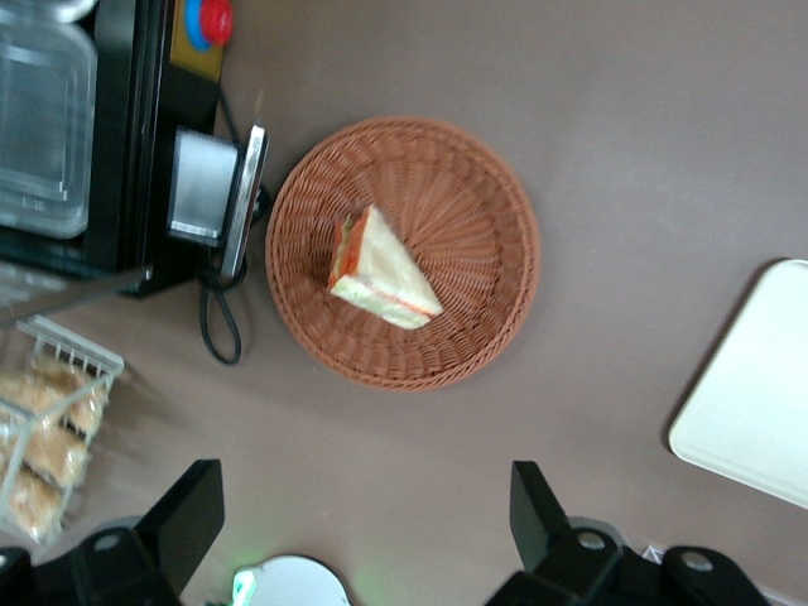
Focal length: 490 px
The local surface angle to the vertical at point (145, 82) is 57 degrees.
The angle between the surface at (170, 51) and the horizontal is 89 degrees.
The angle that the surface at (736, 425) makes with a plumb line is 90 degrees.
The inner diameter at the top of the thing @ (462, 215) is 27.3 centimeters.
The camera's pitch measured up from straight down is 15 degrees.
